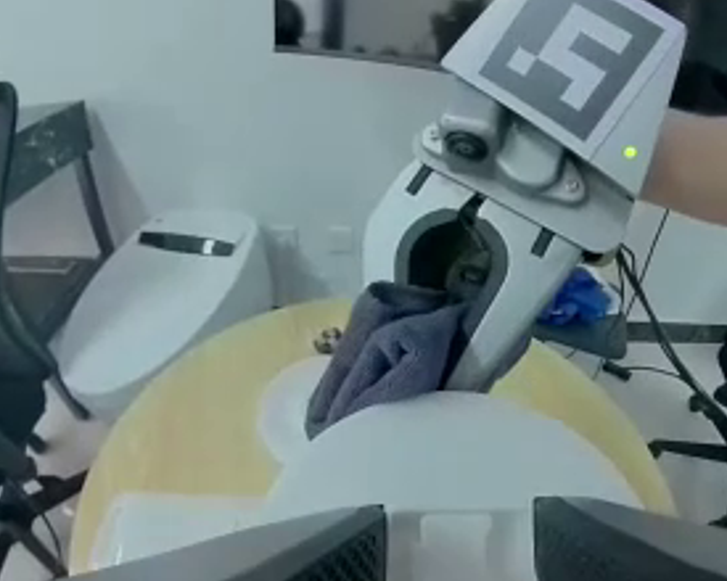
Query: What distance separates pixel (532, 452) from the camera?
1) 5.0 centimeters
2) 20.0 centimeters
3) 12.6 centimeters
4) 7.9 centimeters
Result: 3
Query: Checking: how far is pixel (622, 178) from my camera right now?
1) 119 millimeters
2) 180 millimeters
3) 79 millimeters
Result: 1
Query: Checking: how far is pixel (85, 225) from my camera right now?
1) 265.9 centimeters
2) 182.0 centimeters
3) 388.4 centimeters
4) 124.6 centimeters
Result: 4
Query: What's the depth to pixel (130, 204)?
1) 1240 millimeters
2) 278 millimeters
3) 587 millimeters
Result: 1
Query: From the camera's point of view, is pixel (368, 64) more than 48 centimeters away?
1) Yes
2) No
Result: 1
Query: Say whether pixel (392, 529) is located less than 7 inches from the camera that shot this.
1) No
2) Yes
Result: 2
